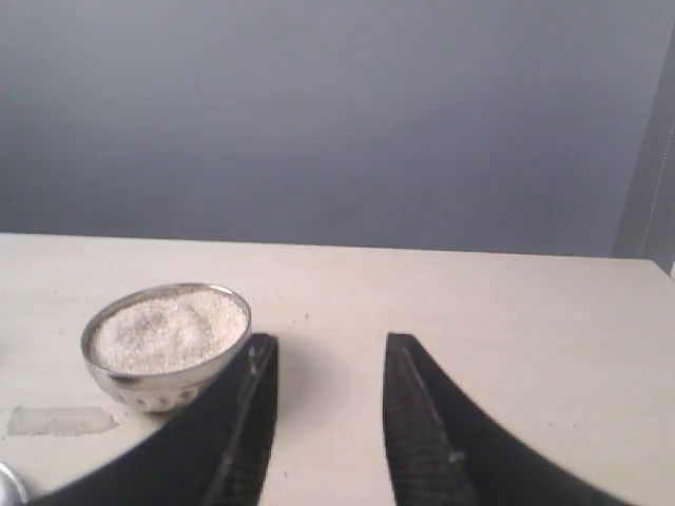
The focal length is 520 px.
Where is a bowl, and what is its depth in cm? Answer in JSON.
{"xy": [162, 392], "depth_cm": 39.7}
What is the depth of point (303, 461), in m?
0.400
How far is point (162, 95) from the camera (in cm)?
96.5
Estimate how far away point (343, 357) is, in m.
0.514
